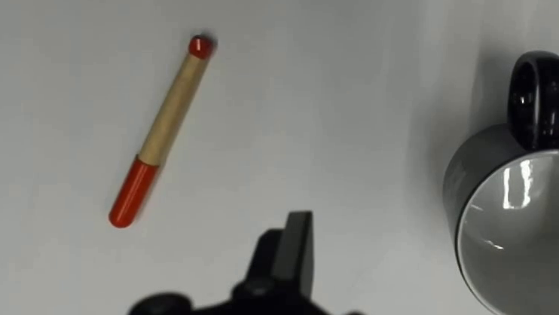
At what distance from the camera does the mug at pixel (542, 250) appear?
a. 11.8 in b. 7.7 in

a. 11.8 in

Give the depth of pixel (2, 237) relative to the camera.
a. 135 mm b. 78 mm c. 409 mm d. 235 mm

c. 409 mm

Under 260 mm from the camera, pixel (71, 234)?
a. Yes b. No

b. No

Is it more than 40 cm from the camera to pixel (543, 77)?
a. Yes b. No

b. No

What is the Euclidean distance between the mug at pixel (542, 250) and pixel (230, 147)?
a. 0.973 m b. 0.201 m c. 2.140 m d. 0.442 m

b. 0.201 m

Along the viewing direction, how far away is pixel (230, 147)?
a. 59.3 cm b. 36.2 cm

b. 36.2 cm

